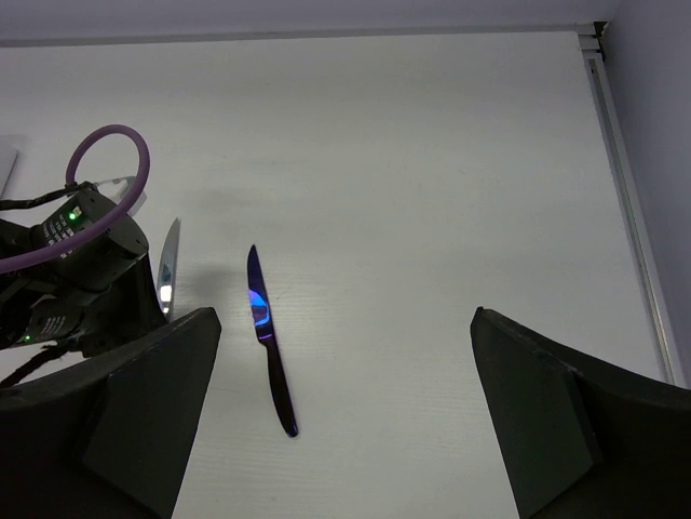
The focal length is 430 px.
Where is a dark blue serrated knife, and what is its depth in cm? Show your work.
Location: (262, 318)
Edges: (248, 255), (289, 436)
Span in pixels = sqrt((289 - 248)**2 + (436 - 255)**2) = 186 px
True span ~ 19.9 cm
Depth = focal length * true span / span in pixels = 430 * 19.9 / 186 = 46.0 cm
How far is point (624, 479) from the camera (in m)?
0.067
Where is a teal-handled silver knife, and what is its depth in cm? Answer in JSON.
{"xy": [168, 256], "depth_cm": 49.3}
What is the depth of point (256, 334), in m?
0.451
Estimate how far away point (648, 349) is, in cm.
41.8
